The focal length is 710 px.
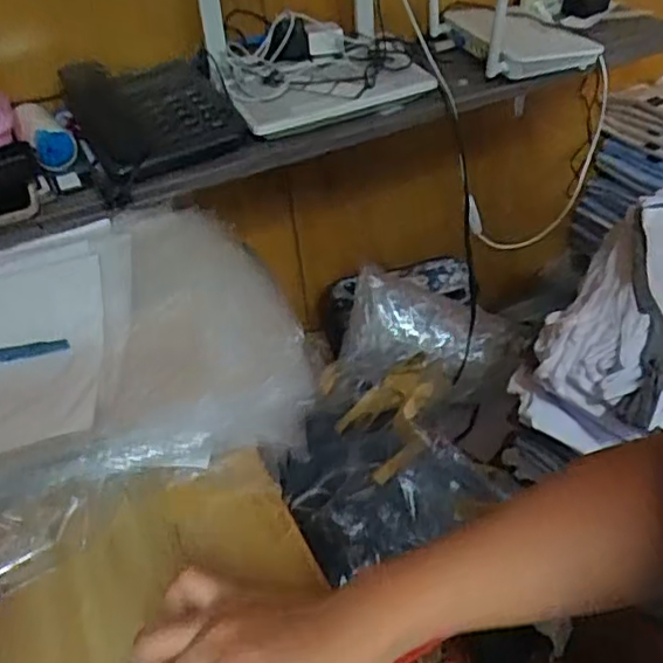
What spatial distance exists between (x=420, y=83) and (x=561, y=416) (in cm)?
40.8

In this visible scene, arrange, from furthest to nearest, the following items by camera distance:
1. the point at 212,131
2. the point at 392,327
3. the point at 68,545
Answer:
the point at 392,327 → the point at 212,131 → the point at 68,545

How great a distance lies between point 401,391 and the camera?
0.85 meters

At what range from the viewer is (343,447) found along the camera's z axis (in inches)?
35.28

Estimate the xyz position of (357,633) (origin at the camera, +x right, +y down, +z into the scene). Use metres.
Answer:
(0.012, 0.138, 0.335)

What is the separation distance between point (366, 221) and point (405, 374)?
1.143ft

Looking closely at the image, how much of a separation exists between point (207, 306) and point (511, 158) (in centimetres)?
80.7

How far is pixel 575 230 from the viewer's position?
1.31m

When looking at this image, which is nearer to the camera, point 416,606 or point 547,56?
point 416,606

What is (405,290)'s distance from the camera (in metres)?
1.02

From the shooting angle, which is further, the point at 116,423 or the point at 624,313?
the point at 624,313

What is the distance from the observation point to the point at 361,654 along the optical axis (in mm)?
332

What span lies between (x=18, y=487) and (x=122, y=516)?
0.246 feet

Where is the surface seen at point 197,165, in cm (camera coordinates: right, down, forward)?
(-14.1, -17.5, 74.4)

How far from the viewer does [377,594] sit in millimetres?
347

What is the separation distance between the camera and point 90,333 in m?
0.56

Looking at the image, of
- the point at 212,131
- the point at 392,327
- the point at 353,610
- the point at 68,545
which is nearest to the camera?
the point at 353,610

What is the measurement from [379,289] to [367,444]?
220 mm

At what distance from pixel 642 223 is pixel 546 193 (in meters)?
0.39

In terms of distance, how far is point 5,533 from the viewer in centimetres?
48.8

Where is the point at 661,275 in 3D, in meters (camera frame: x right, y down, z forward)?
(0.371, -0.063, 0.792)

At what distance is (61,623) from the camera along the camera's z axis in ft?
1.42

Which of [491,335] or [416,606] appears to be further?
[491,335]
